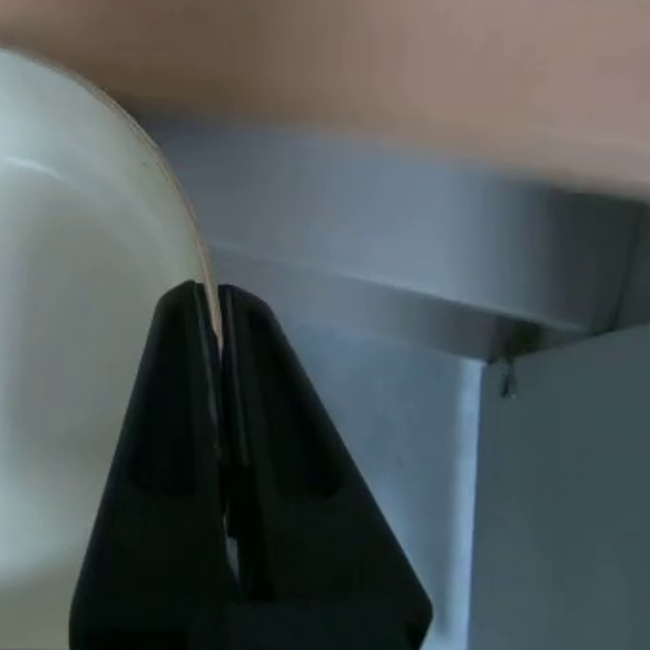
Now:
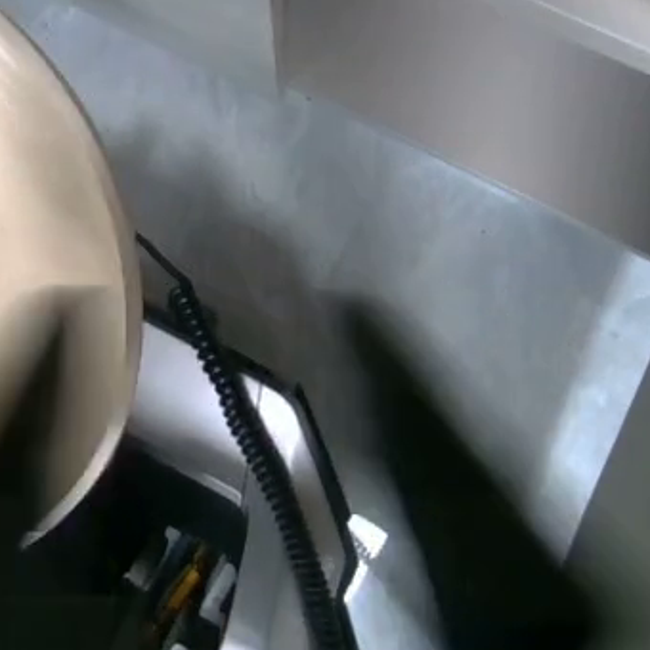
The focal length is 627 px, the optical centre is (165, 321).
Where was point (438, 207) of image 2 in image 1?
[321, 348]
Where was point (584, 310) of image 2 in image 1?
[441, 400]
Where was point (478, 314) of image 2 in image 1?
[370, 418]
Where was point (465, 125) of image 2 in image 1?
[303, 296]
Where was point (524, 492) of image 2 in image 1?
[445, 549]
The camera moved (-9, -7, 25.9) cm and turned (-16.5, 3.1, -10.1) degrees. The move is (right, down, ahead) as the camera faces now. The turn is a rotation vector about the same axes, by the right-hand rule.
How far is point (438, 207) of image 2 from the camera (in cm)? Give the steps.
In image 1: (321, 348)
Lens distortion: small
Without the rotation = (321, 348) rotated by (16.5, -3.1, 10.1) degrees = (297, 191)
Disparity in x = 297 - 438 = -141 px
Pixels from centre = 297 - 165 = 132 px
Depth = (focal length · move right - pixels from centre · move ahead) / disparity = (627 · (-9) - 132 · 25.9) / (-141) = (-5643 - 3418.8) / (-141) = -9061.8 / (-141) = 64.3 cm
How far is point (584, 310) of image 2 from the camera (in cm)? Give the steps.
In image 1: (441, 400)
Lens distortion: small
Without the rotation = (441, 400) rotated by (16.5, -3.1, 10.1) degrees = (398, 263)
Disparity in x = 398 - 584 = -186 px
Pixels from centre = 398 - 165 = 233 px
Depth = (focal length · move right - pixels from centre · move ahead) / disparity = (627 · (-9) - 233 · 25.9) / (-186) = (-5643 - 6034.7) / (-186) = -11677.7 / (-186) = 62.8 cm
